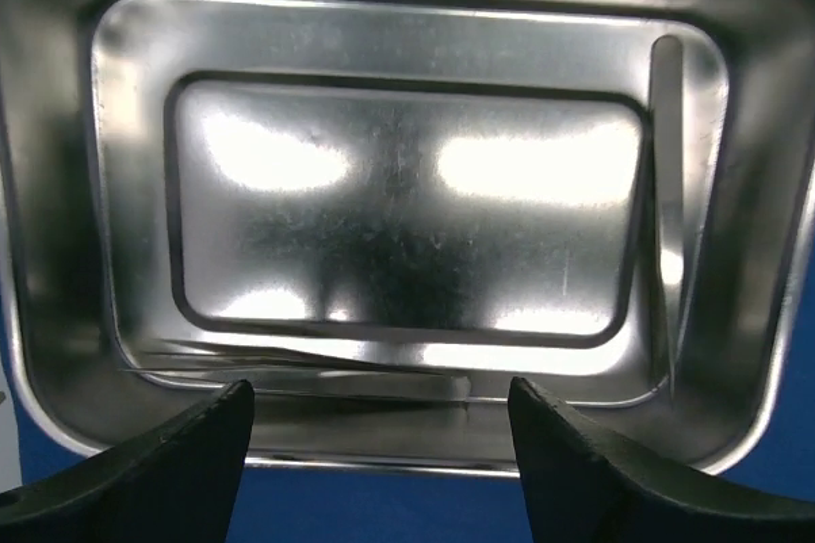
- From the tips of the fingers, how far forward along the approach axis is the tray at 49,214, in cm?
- 5.6 centimeters
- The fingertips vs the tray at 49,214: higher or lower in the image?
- lower
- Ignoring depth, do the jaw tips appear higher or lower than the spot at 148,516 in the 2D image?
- higher
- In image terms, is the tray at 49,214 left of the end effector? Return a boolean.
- true
